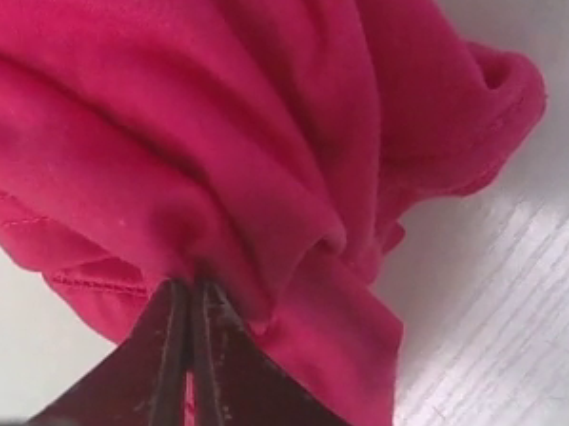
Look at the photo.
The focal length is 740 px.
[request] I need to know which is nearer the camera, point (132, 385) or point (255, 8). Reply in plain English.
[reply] Comparing point (132, 385) with point (255, 8), the nearer to the camera is point (132, 385).
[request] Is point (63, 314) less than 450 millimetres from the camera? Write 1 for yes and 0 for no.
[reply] 1
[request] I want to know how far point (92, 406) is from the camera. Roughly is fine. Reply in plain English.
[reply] The distance from the camera to point (92, 406) is 83 millimetres.
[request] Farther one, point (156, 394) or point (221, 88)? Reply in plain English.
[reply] Given point (156, 394) and point (221, 88), the farther one from the lens is point (221, 88).
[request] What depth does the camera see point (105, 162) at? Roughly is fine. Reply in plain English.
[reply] The distance between the camera and point (105, 162) comes out to 141 millimetres.
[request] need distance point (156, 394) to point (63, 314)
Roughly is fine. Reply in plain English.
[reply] A string stretched from point (156, 394) to point (63, 314) would measure 174 millimetres.
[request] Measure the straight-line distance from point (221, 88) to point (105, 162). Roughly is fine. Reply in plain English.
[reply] In the real scene, point (221, 88) and point (105, 162) are separated by 27 millimetres, point to point.
